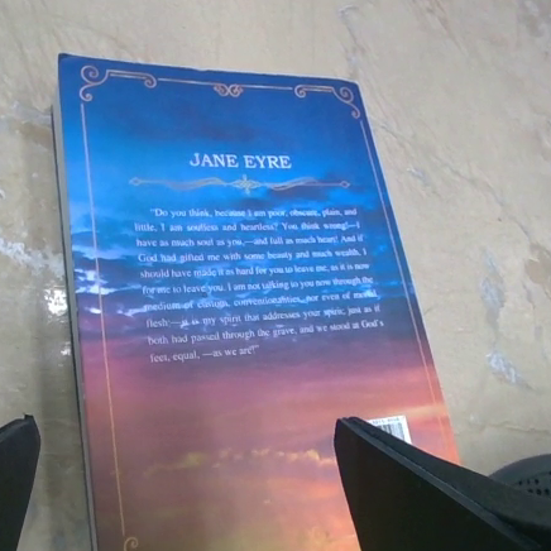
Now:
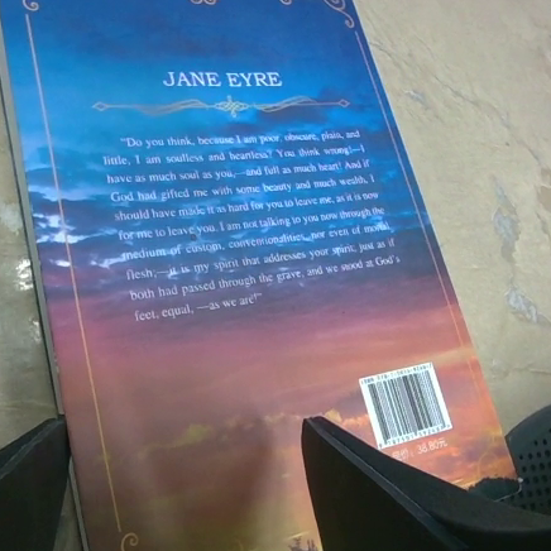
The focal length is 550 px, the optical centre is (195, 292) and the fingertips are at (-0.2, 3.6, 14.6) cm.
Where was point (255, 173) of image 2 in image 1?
[262, 243]
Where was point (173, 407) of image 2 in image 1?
[176, 436]
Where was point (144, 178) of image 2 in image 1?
[167, 243]
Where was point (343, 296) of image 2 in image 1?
[330, 352]
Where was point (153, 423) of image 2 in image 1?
[159, 448]
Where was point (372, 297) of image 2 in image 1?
[356, 355]
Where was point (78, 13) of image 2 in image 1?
[124, 102]
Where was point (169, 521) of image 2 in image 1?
[166, 530]
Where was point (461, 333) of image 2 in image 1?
[434, 391]
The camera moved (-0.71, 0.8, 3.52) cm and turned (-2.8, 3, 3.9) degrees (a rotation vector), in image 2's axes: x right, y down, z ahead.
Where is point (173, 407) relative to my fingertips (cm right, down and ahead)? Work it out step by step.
In image 1: (176, 436)
Lens distortion: small
With the camera's turn undone = (176, 436) rotated by (2.8, -3, -3.9) degrees = (156, 410)
Disparity in x = 156 − 173 = -17 px
Pixels from centre = 156 − 195 = -39 px
Depth = (focal length × move right − pixels from centre × move ahead) / disparity = (550 × (-0.71) − (-39) × 3.52) / (-17) = (-390.5 − (-137.28)) / (-17) = -253.22 / (-17) = 14.9 cm
Right of the camera = (x − centre x) × depth / focal length = (173 − 195) × 14.9 / 550 = -0.6 cm
Down from the camera = (y − centre y) × depth / focal length = (407 − 292) × 14.9 / 550 = 3.1 cm
Offset = (right, down, depth) − fingertips = (-0.6, 3.1, 14.9) − (-0.2, 3.6, 14.6) = (-0.4, -0.5, 0.3) cm
Would the fingertips close on that exact spot? maybe
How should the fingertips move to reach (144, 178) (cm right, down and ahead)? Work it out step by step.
In image 1: (167, 243)
Lens distortion: small
With the camera's turn undone = (167, 243) rotated by (2.8, -3, -3.9) degrees = (134, 219)
Disparity in y = 219 − 178 = 41 px
Pixels from centre = 219 − 292 = -73 px
Depth = (focal length × move down − pixels from centre × move ahead) / disparity = (550 × 0.8 − (-73) × 3.52) / 41 = (440 − (-256.96)) / 41 = 696.96 / 41 = 17.0 cm
Right of the camera = (x − centre x) × depth / focal length = (144 − 195) × 17.0 / 550 = -1.6 cm
Down from the camera = (y − centre y) × depth / focal length = (178 − 292) × 17.0 / 550 = -3.5 cm
Offset = (right, down, depth) − fingertips = (-1.6, -3.5, 17.0) − (-0.2, 3.6, 14.6) = (-1.4, -7.1, 2.4) cm
Would the fingertips close on that exact spot? no
